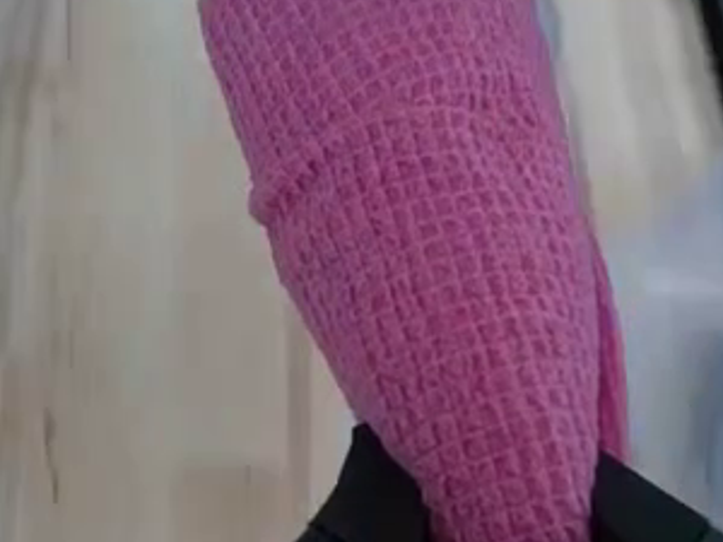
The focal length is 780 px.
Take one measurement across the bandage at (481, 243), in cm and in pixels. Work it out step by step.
True size ≈ 4.2 cm
Endpoints: (281, 278), (590, 225)
Size in the image = sqrt((590 - 281)^2 + (278 - 225)^2) = 314 px
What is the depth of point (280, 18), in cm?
10.4
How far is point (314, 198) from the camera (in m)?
0.099
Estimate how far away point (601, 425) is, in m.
0.094
